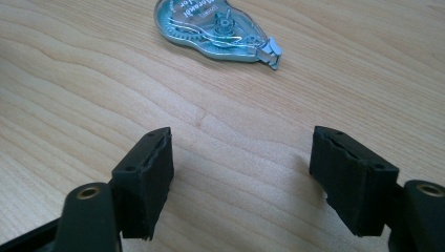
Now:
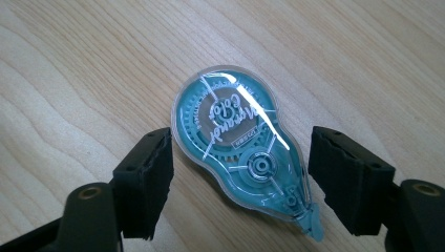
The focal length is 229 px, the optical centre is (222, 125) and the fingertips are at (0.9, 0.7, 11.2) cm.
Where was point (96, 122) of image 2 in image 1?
[97, 43]
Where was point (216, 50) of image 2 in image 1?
out of view
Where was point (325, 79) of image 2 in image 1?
out of view
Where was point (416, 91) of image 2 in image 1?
out of view
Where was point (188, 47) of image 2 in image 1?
out of view
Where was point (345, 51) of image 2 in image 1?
out of view
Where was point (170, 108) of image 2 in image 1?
[152, 23]
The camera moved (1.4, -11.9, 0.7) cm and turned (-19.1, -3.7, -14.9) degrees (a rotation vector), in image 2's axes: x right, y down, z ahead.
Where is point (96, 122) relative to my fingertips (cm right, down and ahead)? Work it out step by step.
In image 1: (97, 43)
Lens distortion: small
Corrected for the turn = (97, 43) rotated by (19.1, 3.7, 14.9) degrees = (130, -90)
Shift in y = -90 − 122 = -212 px
Pixels from centre = -90 − 125 = -215 px
Depth = (focal length × move down − pixels from centre × move ahead) / shift = (229 × (-11.9) − (-215) × 0.7) / (-212) = (-2725.1 − (-150.5)) / (-212) = -2574.6 / (-212) = 12.1 cm
Right of the camera = (x − centre x) × depth / focal length = (96 − 222) × 12.1 / 229 = -6.7 cm
Down from the camera = (y − centre y) × depth / focal length = (122 − 125) × 12.1 / 229 = -0.2 cm
Offset = (right, down, depth) − fingertips = (-6.7, -0.2, 12.1) − (0.9, 0.7, 11.2) = (-7.6, -0.9, 0.9) cm
Between the fingers? no
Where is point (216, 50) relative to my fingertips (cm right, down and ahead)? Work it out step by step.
In image 1: out of view, so can't triangulate
Estimated depth ≈ 12.9 cm
Right of the camera = (x − centre x) × depth / focal length = (216 − 222) × 12.9 / 229 = -0.3 cm
Down from the camera = (y − centre y) × depth / focal length = (50 − 125) × 12.9 / 229 = -4.2 cm
Offset = (right, down, depth) − fingertips = (-0.3, -4.2, 12.9) − (0.9, 0.7, 11.2) = (-1.2, -4.9, 1.7) cm
Between the fingers? no
